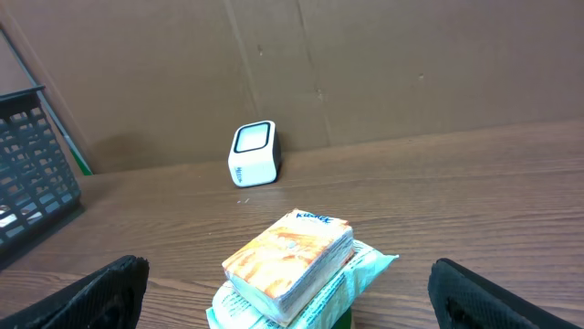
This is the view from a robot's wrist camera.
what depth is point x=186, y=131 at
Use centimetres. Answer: Approx. 75.6 centimetres
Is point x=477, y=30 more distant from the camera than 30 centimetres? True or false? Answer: True
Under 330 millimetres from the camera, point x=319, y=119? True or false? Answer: False
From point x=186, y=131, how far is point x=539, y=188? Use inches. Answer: Approx. 27.7 inches
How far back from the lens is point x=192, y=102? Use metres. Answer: Approx. 0.709 metres
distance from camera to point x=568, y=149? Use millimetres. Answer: Approx. 421 millimetres
